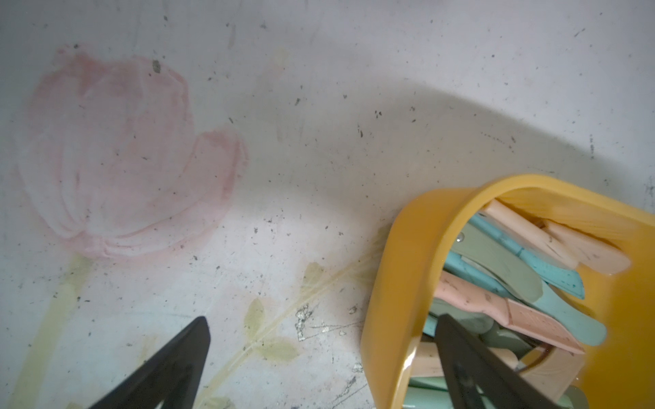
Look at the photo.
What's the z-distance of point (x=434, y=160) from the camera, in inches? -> Around 6.5 inches.
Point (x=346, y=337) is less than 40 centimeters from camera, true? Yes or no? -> Yes.
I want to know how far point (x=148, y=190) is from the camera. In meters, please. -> Roughly 0.132 meters.
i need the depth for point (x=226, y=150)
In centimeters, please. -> Around 13.7 centimeters.
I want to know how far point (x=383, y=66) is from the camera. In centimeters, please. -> It's about 15.1 centimeters away.
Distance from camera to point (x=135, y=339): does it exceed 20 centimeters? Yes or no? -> No.
